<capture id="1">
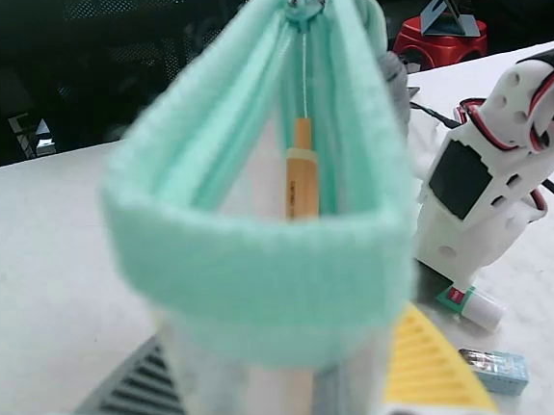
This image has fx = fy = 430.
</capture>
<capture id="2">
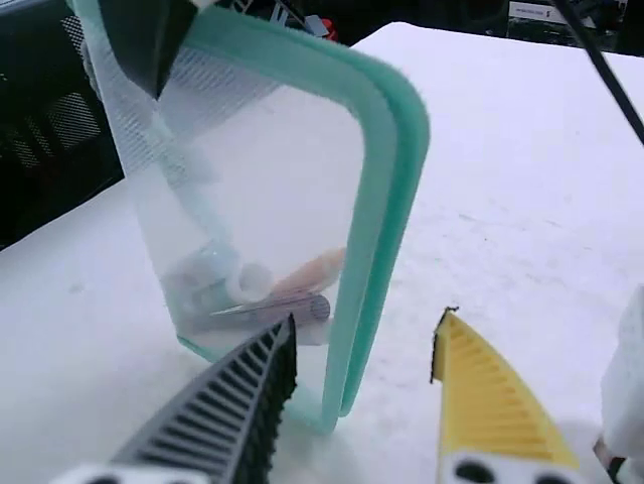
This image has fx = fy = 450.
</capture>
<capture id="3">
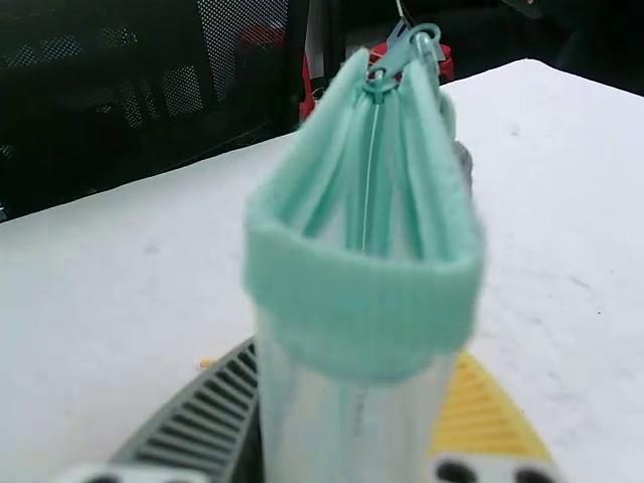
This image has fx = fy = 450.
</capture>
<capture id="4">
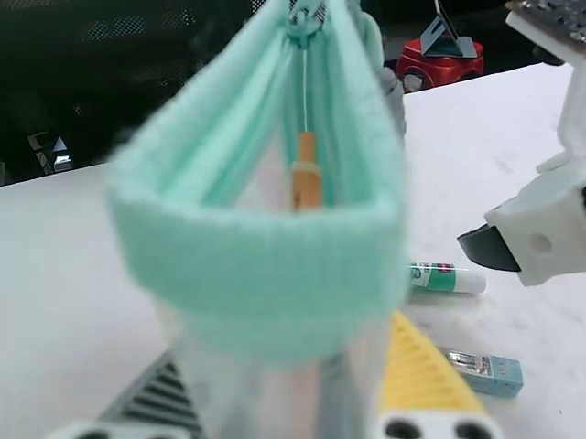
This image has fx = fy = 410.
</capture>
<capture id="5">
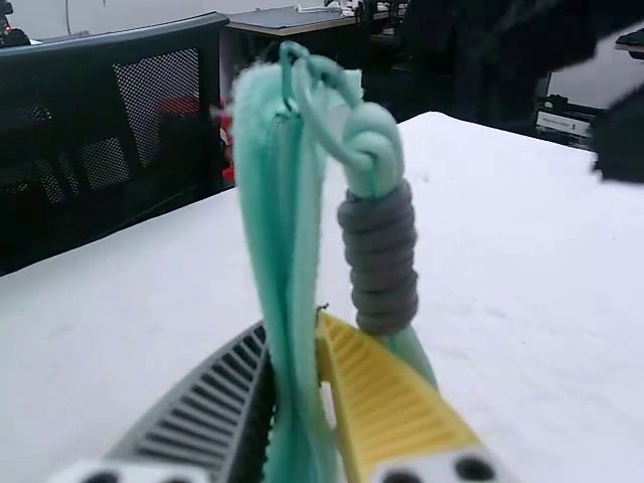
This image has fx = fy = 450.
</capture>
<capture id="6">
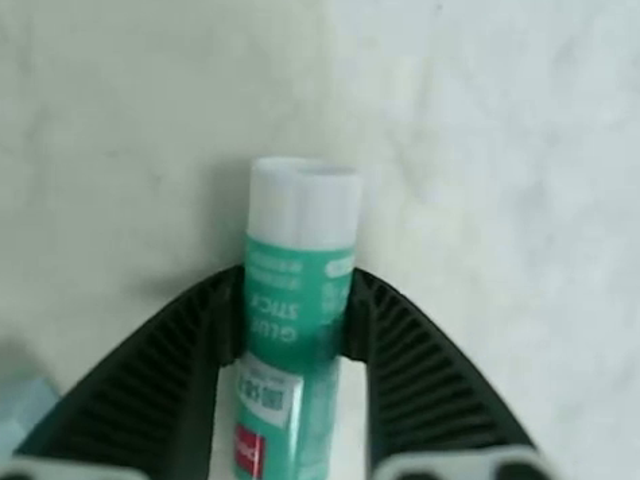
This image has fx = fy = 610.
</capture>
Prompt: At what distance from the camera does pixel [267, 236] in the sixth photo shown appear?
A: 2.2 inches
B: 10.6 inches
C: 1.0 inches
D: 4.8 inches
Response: D: 4.8 inches

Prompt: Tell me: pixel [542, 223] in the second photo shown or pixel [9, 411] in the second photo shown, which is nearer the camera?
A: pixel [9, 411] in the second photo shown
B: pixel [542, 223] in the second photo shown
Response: A: pixel [9, 411] in the second photo shown

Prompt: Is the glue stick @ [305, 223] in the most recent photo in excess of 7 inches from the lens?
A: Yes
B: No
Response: B: No

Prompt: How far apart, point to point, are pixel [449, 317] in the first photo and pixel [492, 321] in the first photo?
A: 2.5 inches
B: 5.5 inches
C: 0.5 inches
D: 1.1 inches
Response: D: 1.1 inches

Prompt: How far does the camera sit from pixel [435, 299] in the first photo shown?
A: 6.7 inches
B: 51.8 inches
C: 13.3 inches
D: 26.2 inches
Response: C: 13.3 inches

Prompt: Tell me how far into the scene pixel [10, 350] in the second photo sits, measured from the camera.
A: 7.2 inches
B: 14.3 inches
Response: B: 14.3 inches

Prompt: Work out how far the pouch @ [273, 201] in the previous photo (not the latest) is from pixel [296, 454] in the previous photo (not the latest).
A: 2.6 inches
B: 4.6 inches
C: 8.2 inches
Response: A: 2.6 inches

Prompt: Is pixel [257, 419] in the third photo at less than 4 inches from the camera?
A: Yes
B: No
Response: B: No

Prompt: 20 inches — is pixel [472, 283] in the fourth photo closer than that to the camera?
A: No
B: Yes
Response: B: Yes

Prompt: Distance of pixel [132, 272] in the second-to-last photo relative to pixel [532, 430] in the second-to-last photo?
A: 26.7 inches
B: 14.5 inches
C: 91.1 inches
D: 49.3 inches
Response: B: 14.5 inches

